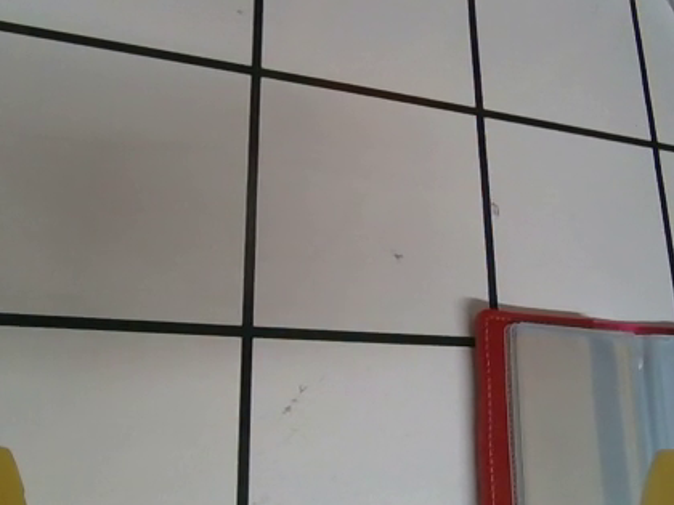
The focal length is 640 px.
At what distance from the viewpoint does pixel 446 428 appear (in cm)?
23.5

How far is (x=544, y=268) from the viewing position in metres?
0.269

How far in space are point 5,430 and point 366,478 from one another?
116mm

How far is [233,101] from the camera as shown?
0.775 ft

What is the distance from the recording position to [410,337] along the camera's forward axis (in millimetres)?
238

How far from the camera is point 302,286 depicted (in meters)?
0.228

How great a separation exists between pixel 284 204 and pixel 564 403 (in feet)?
0.433

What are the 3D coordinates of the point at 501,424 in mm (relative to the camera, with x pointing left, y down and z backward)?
(-61, 63, -236)

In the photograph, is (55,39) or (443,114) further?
(443,114)

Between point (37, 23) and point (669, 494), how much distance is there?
0.748 ft

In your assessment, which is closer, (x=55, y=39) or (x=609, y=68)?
(x=55, y=39)

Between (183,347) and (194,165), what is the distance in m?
0.064

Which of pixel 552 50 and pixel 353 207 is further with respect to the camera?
pixel 552 50

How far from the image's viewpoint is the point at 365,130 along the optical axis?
25.4 cm

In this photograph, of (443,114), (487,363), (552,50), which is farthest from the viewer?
(552,50)

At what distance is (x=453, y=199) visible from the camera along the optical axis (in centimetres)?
26.1

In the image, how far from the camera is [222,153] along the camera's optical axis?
0.230 metres

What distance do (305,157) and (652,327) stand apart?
0.557 feet

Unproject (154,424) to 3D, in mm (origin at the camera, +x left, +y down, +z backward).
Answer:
(58, 54, -199)

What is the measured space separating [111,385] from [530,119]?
0.207 meters

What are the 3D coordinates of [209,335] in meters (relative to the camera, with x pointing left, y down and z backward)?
(0.043, 0.028, -0.212)

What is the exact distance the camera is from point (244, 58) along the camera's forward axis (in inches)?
9.54

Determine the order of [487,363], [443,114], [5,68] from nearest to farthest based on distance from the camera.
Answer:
1. [5,68]
2. [487,363]
3. [443,114]
